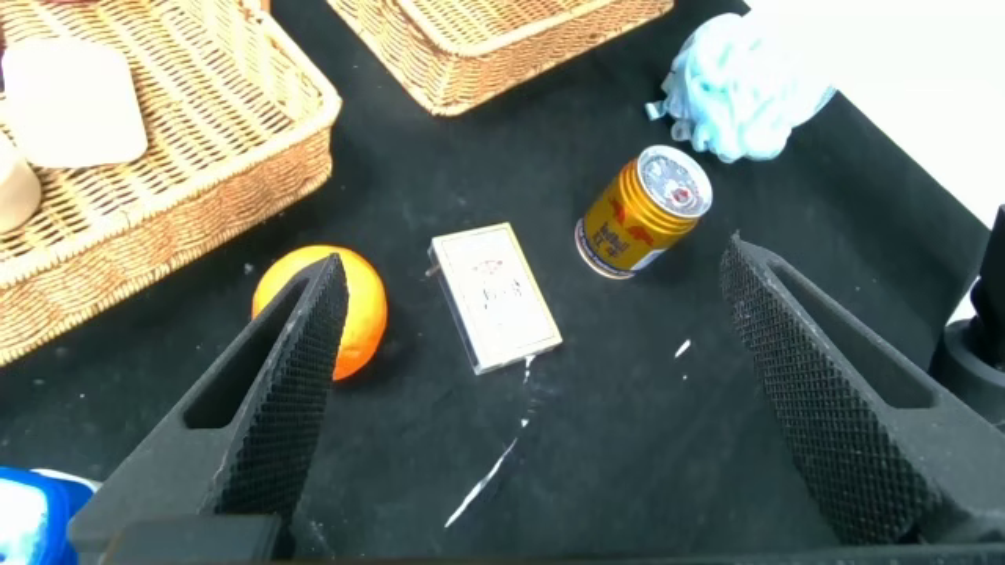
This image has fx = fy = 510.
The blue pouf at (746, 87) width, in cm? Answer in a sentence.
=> From the image, the width of the blue pouf at (746, 87) is estimated at 13.1 cm.
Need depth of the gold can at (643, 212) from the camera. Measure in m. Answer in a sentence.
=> The range from the camera to the gold can at (643, 212) is 0.346 m.
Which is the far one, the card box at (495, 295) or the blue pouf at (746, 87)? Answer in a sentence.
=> From the camera's viewpoint, the farther of the card box at (495, 295) and the blue pouf at (746, 87) is the blue pouf.
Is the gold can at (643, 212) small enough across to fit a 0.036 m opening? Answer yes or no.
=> No.
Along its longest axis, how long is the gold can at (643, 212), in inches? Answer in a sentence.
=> The span of the gold can at (643, 212) along its longest direction is 4.2 in.
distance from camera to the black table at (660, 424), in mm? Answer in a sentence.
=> The distance from the camera to the black table at (660, 424) is 362 mm.
